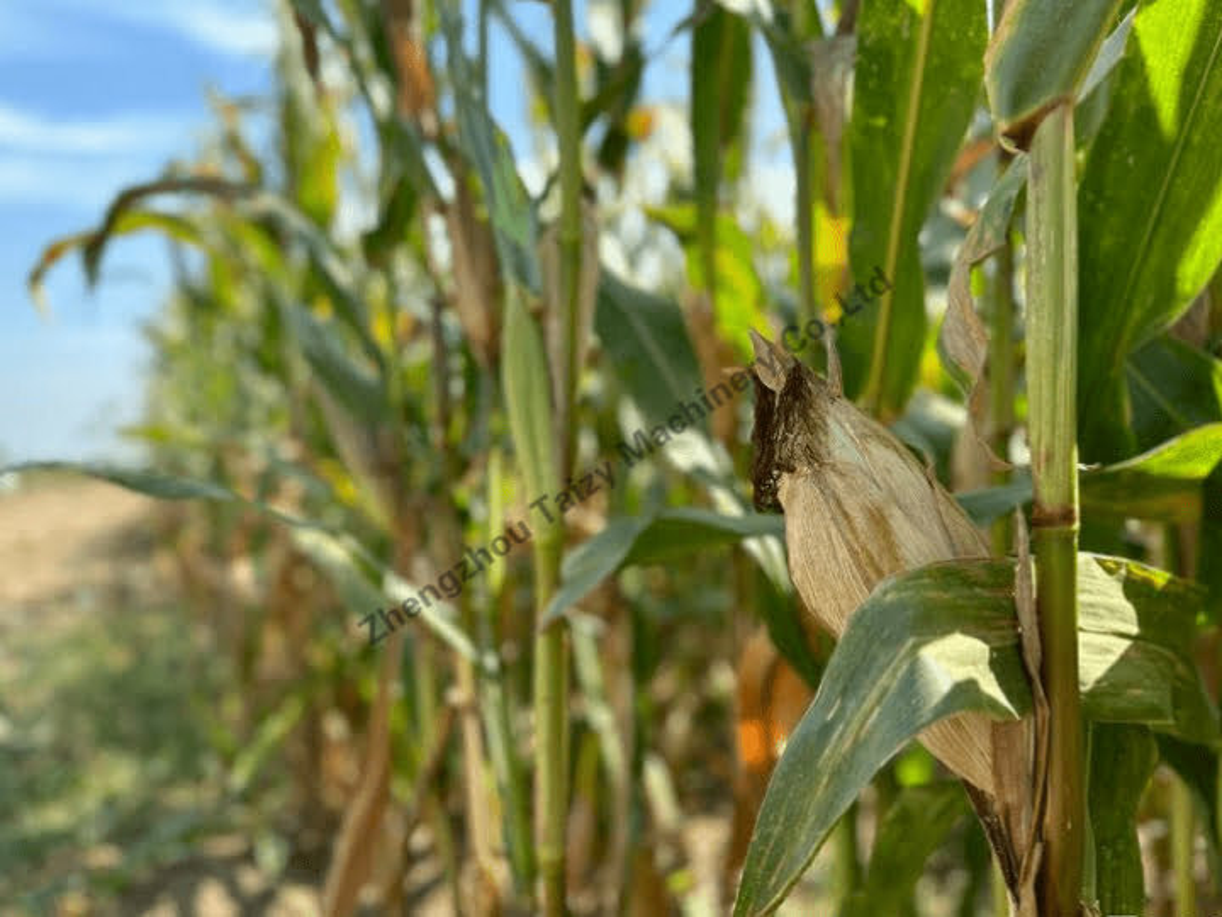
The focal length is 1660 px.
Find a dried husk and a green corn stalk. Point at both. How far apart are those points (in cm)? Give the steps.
Dried husk: at (869, 544), depth ≈ 68.9 cm
Green corn stalk: at (1054, 498), depth ≈ 61.7 cm
Gap in the image plane ≈ 6.1 cm
Depth gap = 68.9 − 61.7 = 7.2 cm
Straight-line distance = √(gap in the image plane² + depth gap²) = √(6.1² + 7.2²) = 9.4 cm
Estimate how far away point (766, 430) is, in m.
0.701
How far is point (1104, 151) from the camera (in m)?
0.790
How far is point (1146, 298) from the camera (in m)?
0.791
